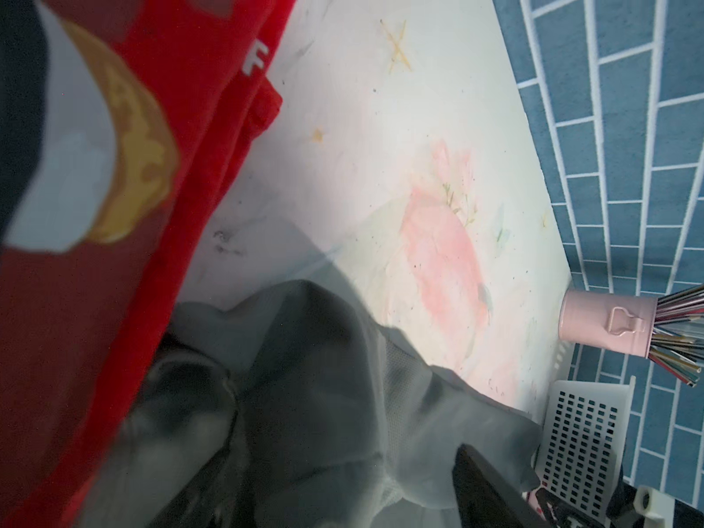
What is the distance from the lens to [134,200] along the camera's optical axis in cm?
5.3

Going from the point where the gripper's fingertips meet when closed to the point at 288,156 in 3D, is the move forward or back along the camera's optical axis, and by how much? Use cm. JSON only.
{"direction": "forward", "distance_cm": 3.6}

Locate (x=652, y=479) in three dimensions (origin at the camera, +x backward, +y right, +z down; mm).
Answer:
(-577, 605, 405)

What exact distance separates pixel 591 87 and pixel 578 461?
0.504 meters

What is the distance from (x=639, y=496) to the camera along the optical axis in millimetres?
340

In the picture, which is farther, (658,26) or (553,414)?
(553,414)

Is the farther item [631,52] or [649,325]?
[649,325]

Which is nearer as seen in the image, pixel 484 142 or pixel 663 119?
pixel 484 142

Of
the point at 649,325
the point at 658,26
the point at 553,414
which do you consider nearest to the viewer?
the point at 658,26

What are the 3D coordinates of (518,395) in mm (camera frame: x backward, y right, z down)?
(-420, 241, 179)

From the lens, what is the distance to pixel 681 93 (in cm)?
28.8

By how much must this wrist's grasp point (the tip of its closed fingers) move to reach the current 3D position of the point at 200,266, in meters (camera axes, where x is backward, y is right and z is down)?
(-0.013, -0.050, -0.057)

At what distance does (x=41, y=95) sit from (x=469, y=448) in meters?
0.118

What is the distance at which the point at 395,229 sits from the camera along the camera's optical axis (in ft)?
0.600

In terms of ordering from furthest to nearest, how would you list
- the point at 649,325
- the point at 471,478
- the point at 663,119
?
1. the point at 649,325
2. the point at 663,119
3. the point at 471,478

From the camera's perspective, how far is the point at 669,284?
21.54 inches

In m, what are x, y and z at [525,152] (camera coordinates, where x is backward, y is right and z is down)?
(-0.330, 0.185, -0.109)

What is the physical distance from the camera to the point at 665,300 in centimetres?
47.2

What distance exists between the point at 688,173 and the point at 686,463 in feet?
1.872

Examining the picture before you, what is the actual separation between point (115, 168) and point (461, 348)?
27.3 centimetres

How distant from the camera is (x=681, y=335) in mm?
434

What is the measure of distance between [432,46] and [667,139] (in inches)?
12.15

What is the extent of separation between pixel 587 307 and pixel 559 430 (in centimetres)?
20.6

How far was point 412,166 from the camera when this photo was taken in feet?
0.622

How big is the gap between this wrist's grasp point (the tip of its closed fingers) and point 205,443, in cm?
5.4

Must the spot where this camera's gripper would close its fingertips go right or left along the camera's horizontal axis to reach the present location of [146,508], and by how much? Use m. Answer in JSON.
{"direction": "left", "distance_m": 0.067}

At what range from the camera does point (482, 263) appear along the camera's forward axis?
0.283m
